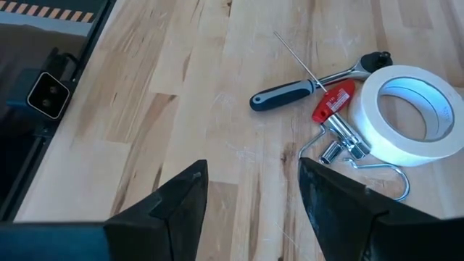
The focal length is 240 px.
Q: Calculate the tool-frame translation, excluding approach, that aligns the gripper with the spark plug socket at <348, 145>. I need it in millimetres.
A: The in-plane displacement from the gripper axis to the spark plug socket at <348, 145> amounts to 120 mm to the right and 53 mm down.
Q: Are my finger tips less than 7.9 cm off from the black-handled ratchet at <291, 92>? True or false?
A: false
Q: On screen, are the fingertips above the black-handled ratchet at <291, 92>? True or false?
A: False.
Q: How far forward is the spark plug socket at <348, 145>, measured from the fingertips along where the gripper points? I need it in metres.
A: Estimated 0.144 m.
